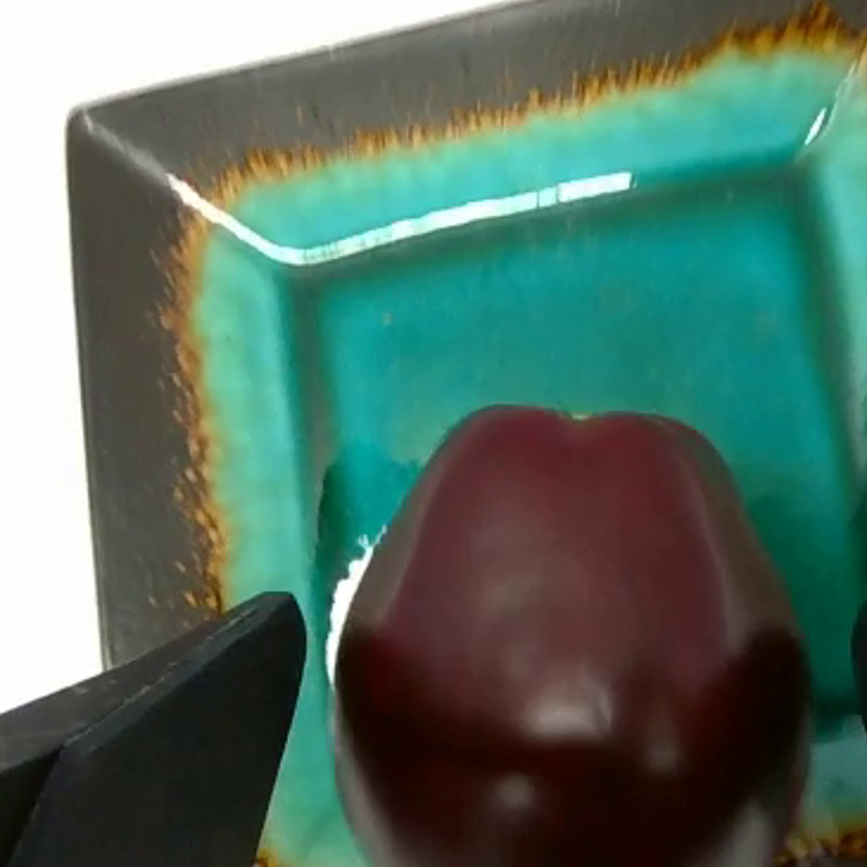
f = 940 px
Point to a dark maroon fruit. Answer: (568, 725)
